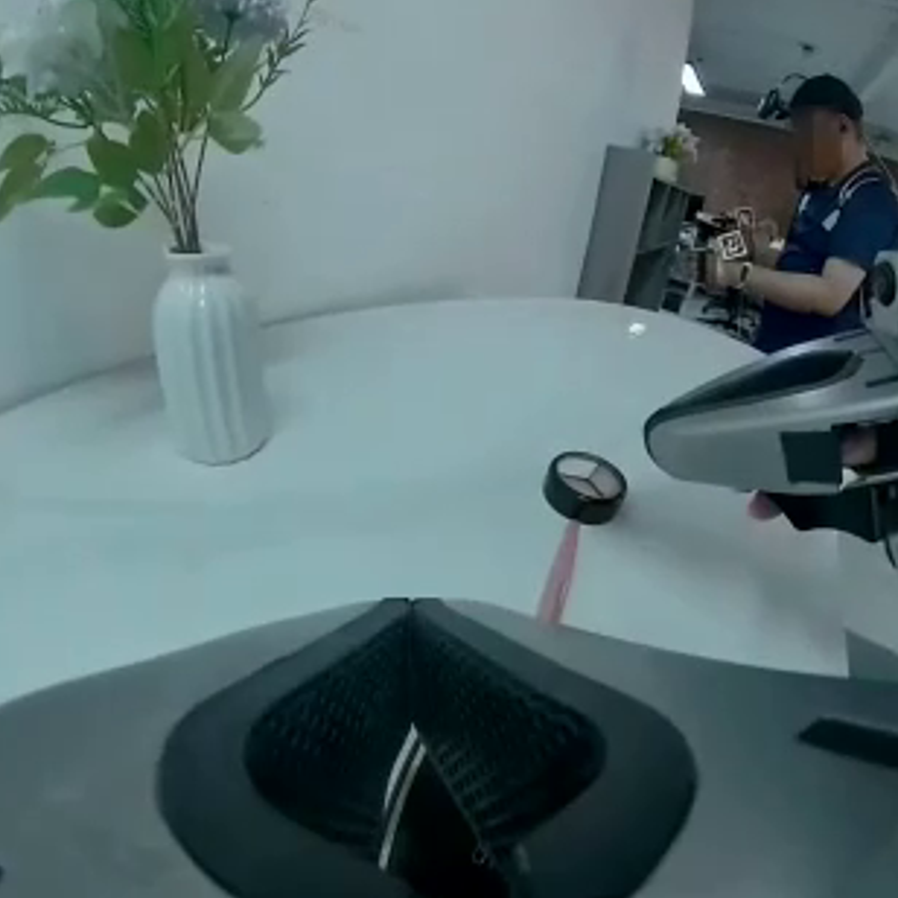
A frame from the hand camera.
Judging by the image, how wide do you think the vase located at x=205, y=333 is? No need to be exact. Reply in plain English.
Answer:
About 5 cm, judging by the image.
